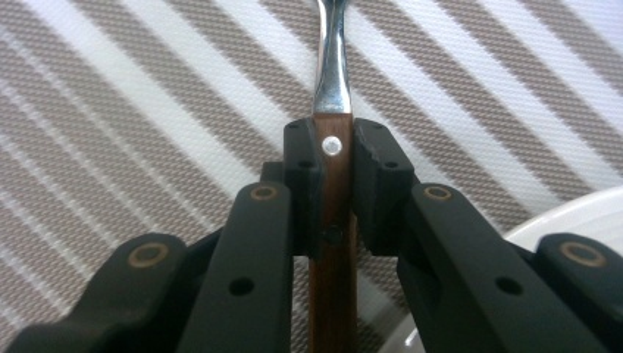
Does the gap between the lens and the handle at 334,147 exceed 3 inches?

yes

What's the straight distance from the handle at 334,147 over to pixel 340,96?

0.6 inches

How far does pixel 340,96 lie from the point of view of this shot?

3.9 inches

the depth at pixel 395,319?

4.2 inches

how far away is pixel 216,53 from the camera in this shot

4.3 inches

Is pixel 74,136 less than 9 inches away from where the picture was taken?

yes

